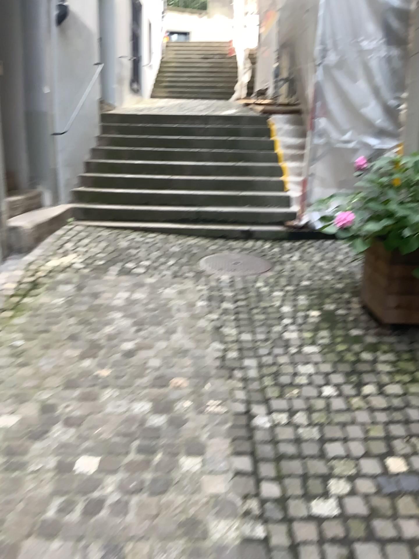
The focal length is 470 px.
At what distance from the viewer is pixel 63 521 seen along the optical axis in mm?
1662

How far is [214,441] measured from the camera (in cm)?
209

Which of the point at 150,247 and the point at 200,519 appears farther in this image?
the point at 150,247

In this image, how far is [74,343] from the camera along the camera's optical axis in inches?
114

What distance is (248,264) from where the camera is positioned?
431cm

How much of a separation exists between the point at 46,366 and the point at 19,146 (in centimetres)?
198

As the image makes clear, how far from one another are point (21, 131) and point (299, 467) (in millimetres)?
3251

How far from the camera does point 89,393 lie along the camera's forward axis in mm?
2398

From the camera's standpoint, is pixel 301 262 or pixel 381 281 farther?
pixel 301 262

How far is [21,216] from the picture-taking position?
412cm

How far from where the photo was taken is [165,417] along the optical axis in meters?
2.23

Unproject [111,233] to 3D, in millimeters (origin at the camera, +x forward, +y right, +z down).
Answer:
(4836, -1008, -411)

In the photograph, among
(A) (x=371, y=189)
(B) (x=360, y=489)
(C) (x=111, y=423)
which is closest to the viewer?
(B) (x=360, y=489)

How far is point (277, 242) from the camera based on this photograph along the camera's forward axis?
4891 millimetres

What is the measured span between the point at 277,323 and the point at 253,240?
1.86 meters

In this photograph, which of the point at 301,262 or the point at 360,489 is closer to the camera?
the point at 360,489

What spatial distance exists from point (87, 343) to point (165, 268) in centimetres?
136

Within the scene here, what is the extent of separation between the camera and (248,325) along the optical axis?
126 inches

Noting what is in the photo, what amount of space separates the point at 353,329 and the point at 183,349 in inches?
44.0

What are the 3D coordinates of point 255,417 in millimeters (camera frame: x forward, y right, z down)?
(2289, 229, 704)

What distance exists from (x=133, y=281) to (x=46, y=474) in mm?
2059

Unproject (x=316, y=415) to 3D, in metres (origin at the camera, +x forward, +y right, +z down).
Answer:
(2.26, 0.52, 0.68)

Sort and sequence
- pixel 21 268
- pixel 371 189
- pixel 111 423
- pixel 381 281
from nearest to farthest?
pixel 111 423 < pixel 371 189 < pixel 381 281 < pixel 21 268
